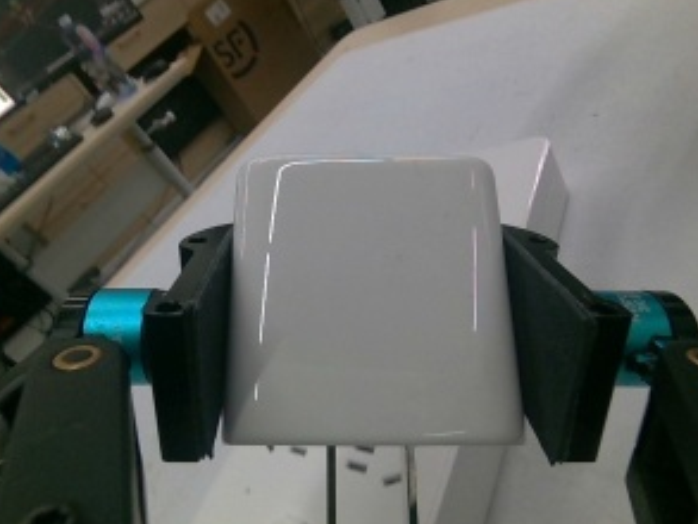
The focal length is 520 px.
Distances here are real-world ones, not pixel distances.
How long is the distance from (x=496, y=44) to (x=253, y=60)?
2322 millimetres

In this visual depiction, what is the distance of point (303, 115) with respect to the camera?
0.497 m

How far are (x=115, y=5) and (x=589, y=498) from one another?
1908mm

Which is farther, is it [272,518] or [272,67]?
[272,67]

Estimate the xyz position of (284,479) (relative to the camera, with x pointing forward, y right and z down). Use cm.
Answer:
(17.0, -2.1, 7.2)

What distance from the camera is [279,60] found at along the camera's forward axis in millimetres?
2578

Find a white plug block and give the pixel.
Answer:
[365, 298]

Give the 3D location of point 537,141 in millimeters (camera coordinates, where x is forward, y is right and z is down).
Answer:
(231, 82, -53)

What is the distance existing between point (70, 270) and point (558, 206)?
6.107 ft

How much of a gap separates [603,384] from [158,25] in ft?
9.078

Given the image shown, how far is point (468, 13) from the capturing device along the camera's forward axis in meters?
0.476

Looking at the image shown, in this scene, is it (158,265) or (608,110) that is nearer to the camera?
(608,110)

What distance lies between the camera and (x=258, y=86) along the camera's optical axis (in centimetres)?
252.5

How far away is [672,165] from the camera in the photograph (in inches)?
8.83

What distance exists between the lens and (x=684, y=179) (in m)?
0.216

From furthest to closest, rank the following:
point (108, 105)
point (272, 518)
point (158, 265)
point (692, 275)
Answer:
point (108, 105) → point (158, 265) → point (692, 275) → point (272, 518)

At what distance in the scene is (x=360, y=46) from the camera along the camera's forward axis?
0.567 meters

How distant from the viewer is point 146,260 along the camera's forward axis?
0.443m
